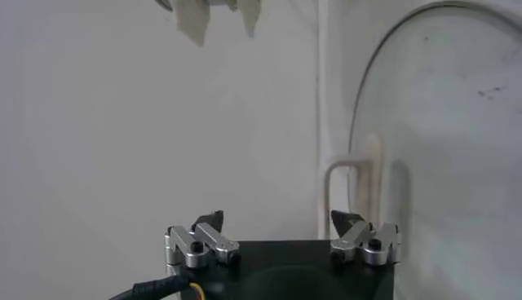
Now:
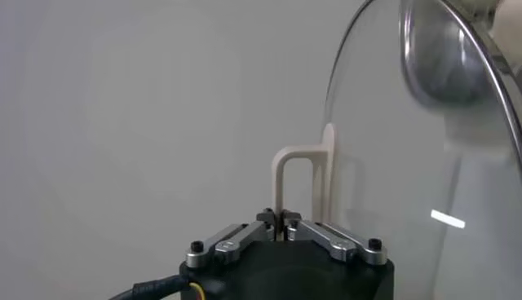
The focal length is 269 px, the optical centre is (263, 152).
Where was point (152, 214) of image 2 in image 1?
[54, 194]
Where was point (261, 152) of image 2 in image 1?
[143, 119]
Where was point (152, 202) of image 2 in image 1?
[53, 182]
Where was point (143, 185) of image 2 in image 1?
[40, 167]
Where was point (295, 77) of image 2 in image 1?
[160, 44]
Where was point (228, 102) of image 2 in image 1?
[105, 76]
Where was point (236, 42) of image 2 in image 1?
[101, 20]
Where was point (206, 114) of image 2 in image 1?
[87, 90]
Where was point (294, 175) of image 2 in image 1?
[176, 136]
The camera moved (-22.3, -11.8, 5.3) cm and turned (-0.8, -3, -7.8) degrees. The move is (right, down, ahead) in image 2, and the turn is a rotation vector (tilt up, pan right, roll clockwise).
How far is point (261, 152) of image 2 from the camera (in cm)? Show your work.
In image 1: (143, 119)
Lens distortion: small
With the camera's turn undone = (143, 119) rotated by (0.8, 3, 7.8) degrees = (165, 101)
Disparity in x = 165 − 261 = -96 px
Pixels from centre = 165 − 263 = -98 px
Depth = (focal length × move right − pixels from centre × move ahead) / disparity = (269 × (-22.3) − (-98) × 5.3) / (-96) = (-5998.7 − (-519.4)) / (-96) = -5479.3 / (-96) = 57.1 cm
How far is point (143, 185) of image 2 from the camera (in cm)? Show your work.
In image 1: (40, 167)
Lens distortion: small
With the camera's turn undone = (40, 167) rotated by (0.8, 3, 7.8) degrees = (63, 134)
Disparity in x = 63 − 143 = -80 px
Pixels from centre = 63 − 263 = -200 px
Depth = (focal length × move right − pixels from centre × move ahead) / disparity = (269 × (-22.3) − (-200) × 5.3) / (-80) = (-5998.7 − (-1060)) / (-80) = -4938.7 / (-80) = 61.7 cm
